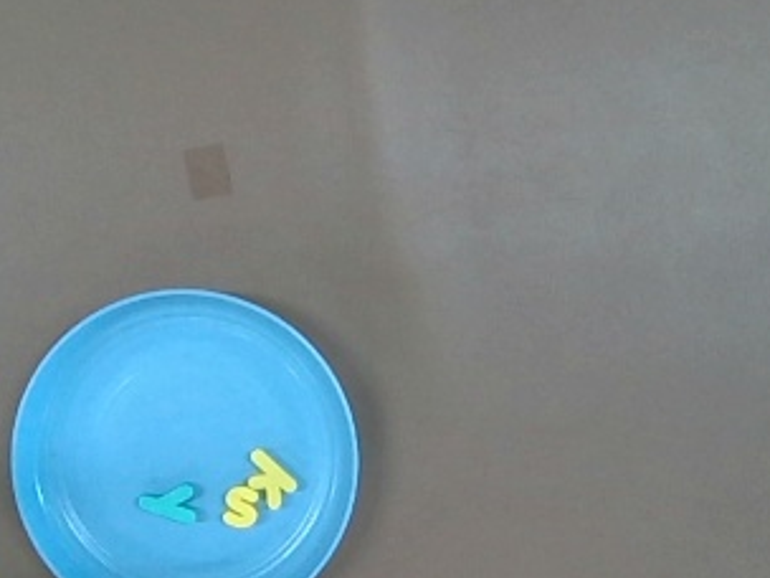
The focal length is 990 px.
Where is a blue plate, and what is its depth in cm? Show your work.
Pixel: (160, 404)
Edge pixels: (13, 461), (358, 461)
Apparent size = 358 - 13 = 345 px
Real size ~ 19.7 cm
Distance = focal length * real size / apparent size = 990 * 19.7 / 345 = 56.5 cm
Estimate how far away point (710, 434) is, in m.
0.577
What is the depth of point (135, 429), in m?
0.575
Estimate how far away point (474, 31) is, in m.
0.564
